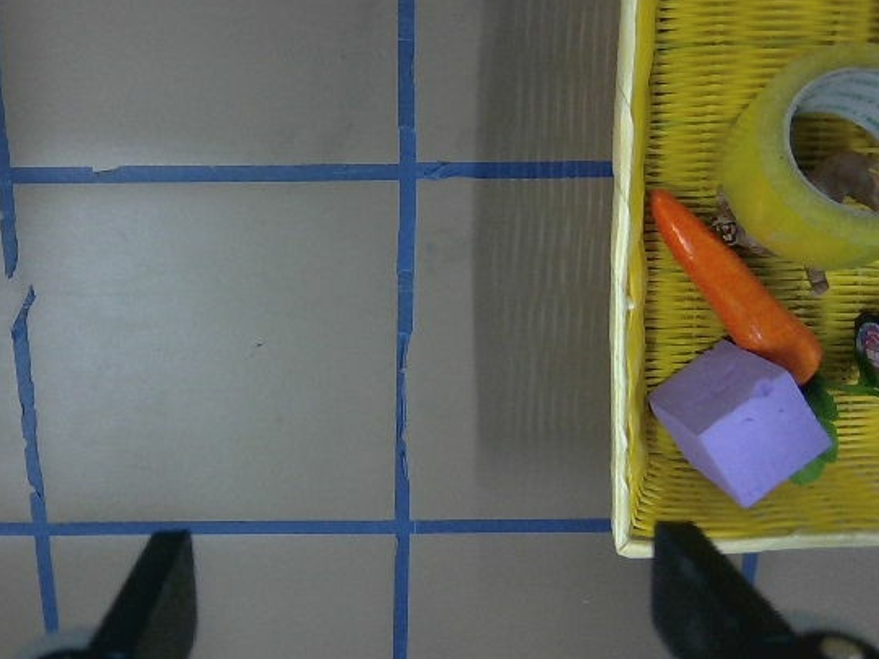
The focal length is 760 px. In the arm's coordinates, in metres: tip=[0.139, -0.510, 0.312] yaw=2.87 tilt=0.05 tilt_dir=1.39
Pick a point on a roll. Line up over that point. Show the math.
Roll: at (805, 228)
Going straight down, the gripper lands at: (383, 287)
Gap right in the picture ≈ 0.207 m
Gap up in the picture ≈ 0.042 m
Picture right, in the arm's axes = (cos(yaw), sin(yaw)) = (cos(2.87), sin(2.87)) = (-0.963, 0.268)
Picture up, in the arm's axes = (-sin(yaw), cos(yaw)) = (-0.268, -0.963)
Move = gap right * picture right + gap up * picture up = 0.207 * (-0.963, 0.268) + 0.042 * (-0.268, -0.963) = (-0.211, 0.015) m
Target = tip + move = (0.139, -0.510) + (-0.211, 0.015) = (-0.072, -0.495) m
Distance to move = sqrt((-0.211)^2 + 0.015^2) = 0.212 m
Lined up before the move (within 0.02 m)? 0.212 >= 0.02, so no
